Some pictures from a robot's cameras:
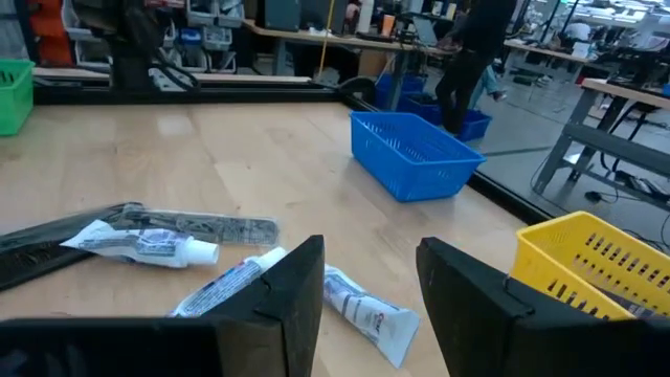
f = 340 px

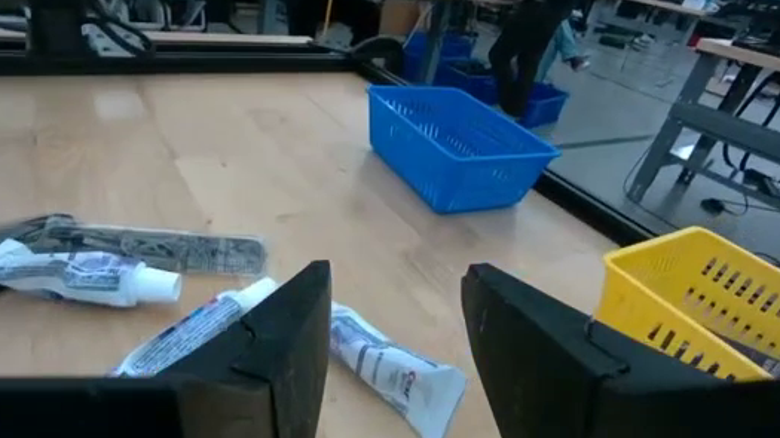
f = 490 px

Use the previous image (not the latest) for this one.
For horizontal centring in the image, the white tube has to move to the right.
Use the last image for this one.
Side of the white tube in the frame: left.
